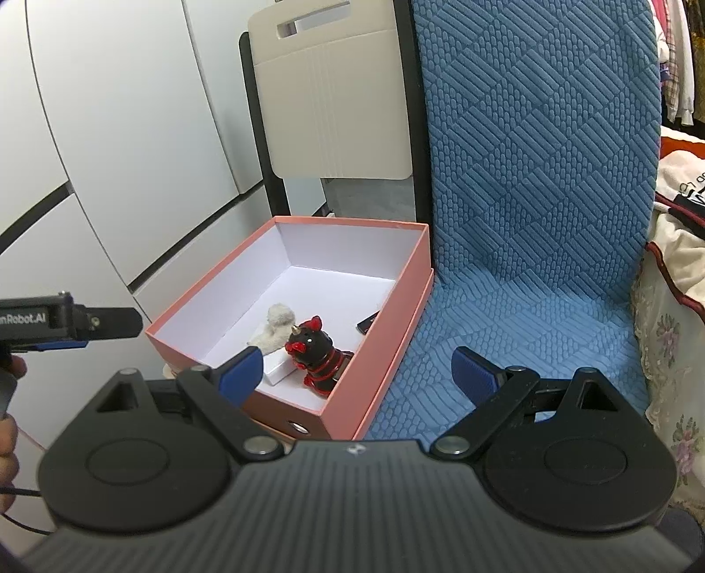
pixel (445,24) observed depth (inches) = 13.1
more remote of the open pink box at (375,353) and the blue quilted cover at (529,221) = blue quilted cover
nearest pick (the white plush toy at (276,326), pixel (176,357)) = pixel (176,357)
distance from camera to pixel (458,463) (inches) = 2.1
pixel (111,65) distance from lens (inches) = 14.6
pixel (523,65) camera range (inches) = 12.8
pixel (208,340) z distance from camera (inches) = 19.9
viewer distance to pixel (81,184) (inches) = 15.4
